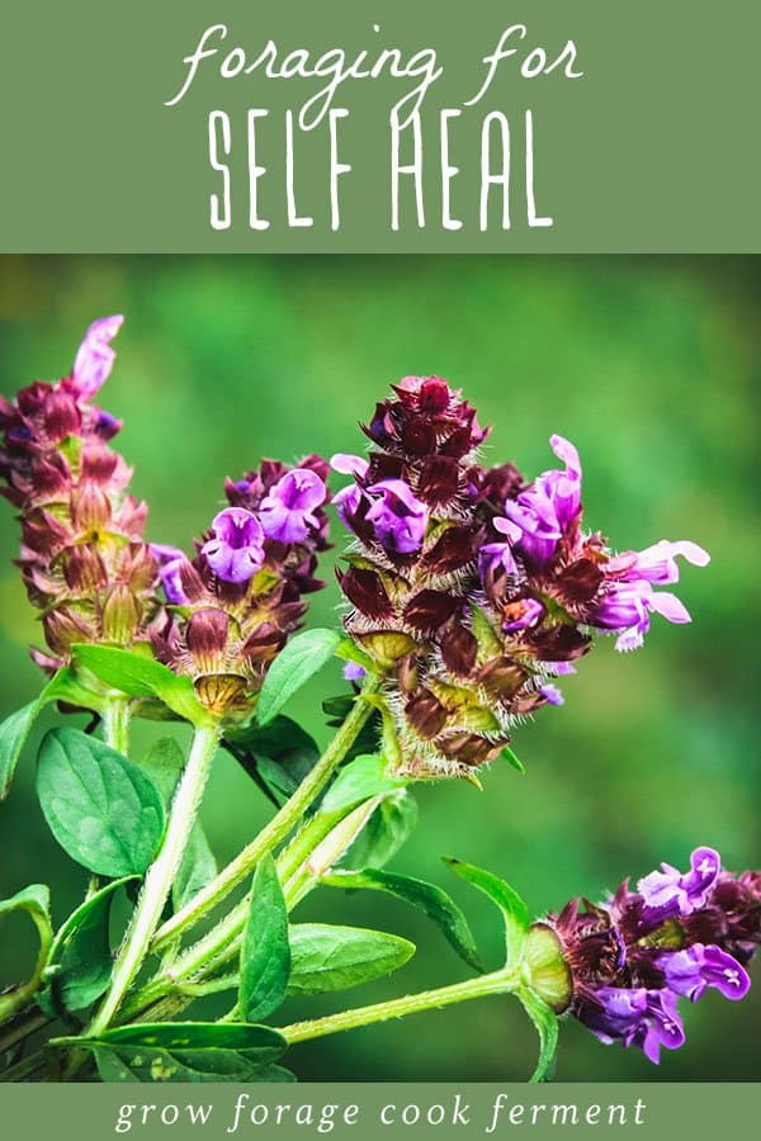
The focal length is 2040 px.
**Question:** Looking at this photo, what's the depth of the plant stem @ (159, 875)?
**Answer:** ~20 centimeters

**Question:** Tell me the distance from the camera to the purple flower @ (547, 507).
**Answer:** ~20 centimeters

**Question:** how big is the small petal @ (95, 356) lengthwise
**Answer:** ~1 centimeter

**Question:** Range to the small petal @ (95, 356)?
**Answer:** ~24 centimeters

